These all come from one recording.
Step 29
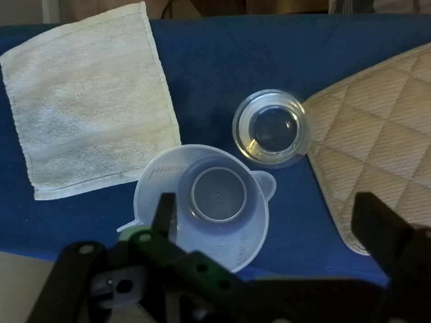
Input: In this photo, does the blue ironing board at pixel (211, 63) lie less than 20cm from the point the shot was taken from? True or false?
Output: false
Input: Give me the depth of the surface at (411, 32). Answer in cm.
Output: Around 38.0cm.
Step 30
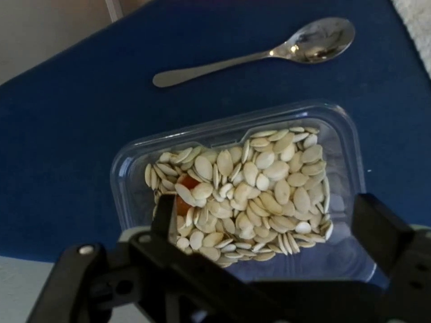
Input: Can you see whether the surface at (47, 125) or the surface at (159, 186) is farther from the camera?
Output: The surface at (47, 125), it's more distant.
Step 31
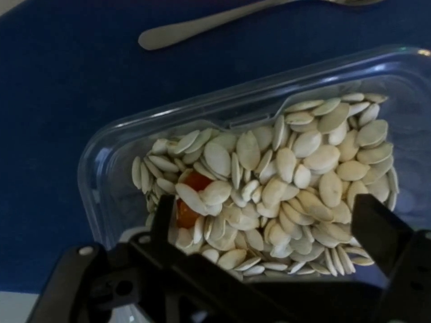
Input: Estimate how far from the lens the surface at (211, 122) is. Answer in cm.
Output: It's about 16.4cm away.
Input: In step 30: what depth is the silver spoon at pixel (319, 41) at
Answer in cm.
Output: Roughly 27.8cm from the viewpoint.
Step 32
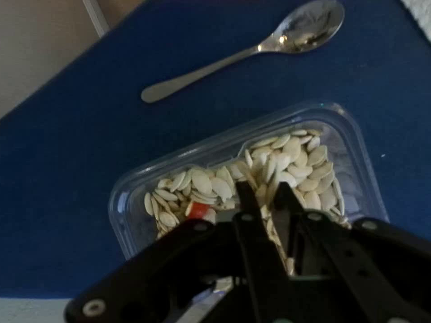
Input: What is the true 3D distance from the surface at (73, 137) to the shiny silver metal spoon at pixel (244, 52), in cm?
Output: About 17.8cm.
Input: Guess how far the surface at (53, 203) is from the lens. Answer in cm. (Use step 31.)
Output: About 25.1cm.
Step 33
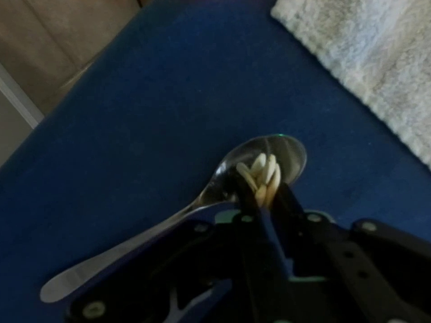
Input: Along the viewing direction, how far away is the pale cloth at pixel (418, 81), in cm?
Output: Close to 18.1cm.
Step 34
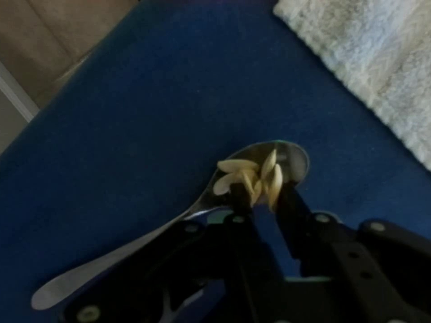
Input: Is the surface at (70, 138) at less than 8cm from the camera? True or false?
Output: false
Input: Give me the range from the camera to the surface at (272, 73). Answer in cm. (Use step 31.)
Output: Its depth is about 21.6cm.
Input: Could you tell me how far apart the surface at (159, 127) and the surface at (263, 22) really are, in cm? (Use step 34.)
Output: That's roughly 7.6cm.
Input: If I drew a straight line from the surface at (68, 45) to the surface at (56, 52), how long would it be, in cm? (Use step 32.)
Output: roughly 8.0cm
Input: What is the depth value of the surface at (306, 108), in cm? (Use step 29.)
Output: Estimated at 40.6cm.
